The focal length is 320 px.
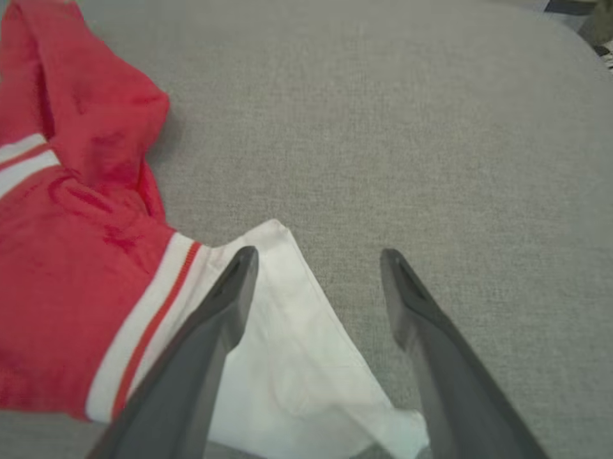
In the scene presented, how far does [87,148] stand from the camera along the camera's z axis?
0.487ft

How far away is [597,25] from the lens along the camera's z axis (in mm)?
460

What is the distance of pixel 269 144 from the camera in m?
0.181

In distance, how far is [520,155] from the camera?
7.22 inches

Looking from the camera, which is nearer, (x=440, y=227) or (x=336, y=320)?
(x=336, y=320)

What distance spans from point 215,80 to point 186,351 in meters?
0.189

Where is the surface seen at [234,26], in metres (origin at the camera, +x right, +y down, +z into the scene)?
(-0.056, -0.158, 0.240)

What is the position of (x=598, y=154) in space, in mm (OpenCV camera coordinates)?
(179, -46, 187)

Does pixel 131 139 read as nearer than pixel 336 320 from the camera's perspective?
No

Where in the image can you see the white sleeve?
(295, 357)

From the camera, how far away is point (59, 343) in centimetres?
11.8

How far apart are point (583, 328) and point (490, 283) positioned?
0.146ft

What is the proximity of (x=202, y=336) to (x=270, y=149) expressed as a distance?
12.7 centimetres

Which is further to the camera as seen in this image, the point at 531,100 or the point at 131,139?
the point at 531,100

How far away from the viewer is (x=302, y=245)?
0.500 feet

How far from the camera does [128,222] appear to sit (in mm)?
145

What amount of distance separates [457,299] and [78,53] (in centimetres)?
23.3

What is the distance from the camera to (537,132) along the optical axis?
192 mm
